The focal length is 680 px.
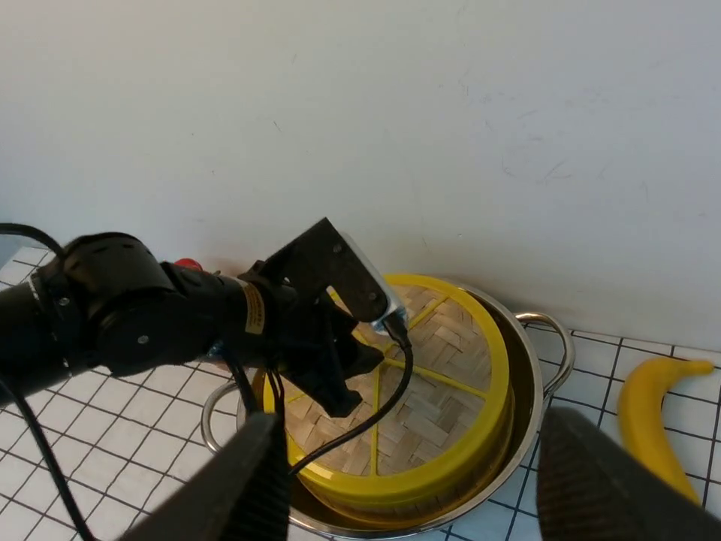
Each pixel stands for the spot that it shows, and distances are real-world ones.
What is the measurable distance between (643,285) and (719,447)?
6.10 inches

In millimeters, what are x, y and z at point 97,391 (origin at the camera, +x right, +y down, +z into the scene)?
(-302, 139, 797)

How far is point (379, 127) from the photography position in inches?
24.04

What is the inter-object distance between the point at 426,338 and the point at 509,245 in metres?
0.131

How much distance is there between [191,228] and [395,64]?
384 mm

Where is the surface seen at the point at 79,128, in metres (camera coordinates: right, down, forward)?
(-0.311, -0.158, 0.776)

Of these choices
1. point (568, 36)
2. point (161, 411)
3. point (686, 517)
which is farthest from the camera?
point (161, 411)

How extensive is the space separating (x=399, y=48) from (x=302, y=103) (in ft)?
0.389

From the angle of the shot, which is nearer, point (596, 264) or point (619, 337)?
point (596, 264)

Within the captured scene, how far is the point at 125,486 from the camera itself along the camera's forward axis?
2.287 feet

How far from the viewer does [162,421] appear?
2.439ft

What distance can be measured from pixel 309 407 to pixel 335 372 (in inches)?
4.43

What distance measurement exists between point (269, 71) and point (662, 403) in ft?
1.517

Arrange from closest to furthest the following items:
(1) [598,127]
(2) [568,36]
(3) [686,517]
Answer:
(3) [686,517] → (2) [568,36] → (1) [598,127]

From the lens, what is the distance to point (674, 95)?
1.597ft

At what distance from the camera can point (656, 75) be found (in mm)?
482

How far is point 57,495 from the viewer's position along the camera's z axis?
70.8 centimetres

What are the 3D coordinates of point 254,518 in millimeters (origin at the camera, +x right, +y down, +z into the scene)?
(-15, 35, 96)

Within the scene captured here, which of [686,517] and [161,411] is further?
[161,411]

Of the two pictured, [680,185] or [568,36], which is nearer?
[568,36]

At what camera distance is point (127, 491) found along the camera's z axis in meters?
0.692

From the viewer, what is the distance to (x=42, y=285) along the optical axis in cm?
36.5

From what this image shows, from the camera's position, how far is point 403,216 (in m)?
0.681
